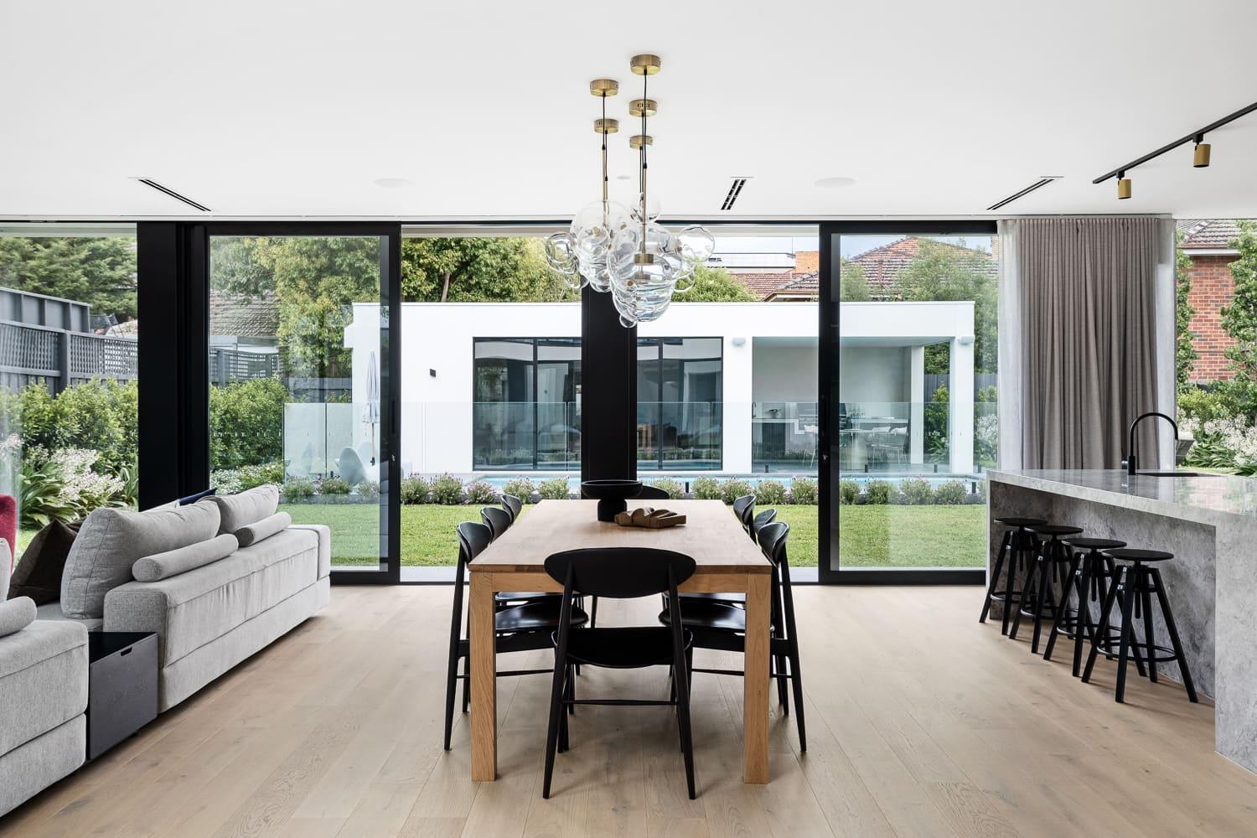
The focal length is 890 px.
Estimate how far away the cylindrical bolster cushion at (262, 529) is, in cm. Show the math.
Edges: (237, 540), (291, 518)
True size ≈ 30.8 cm
Size in the image = √((291 − 237)² + (540 − 518)²) = 58 px
Depth = focal length × true size / size in the image = 890 × 30.8 / 58 = 472.6 cm
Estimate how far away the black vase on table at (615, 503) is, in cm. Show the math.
Edges: (581, 487), (642, 487)
True size ≈ 28.6 cm
Size in the image = 642 − 581 = 61 px
Depth = focal length × true size / size in the image = 890 × 28.6 / 61 = 417.3 cm
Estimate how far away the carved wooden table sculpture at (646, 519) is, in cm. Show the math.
Edges: (614, 518), (686, 518)
True size ≈ 31.7 cm
Size in the image = 686 − 614 = 72 px
Depth = focal length × true size / size in the image = 890 × 31.7 / 72 = 391.8 cm
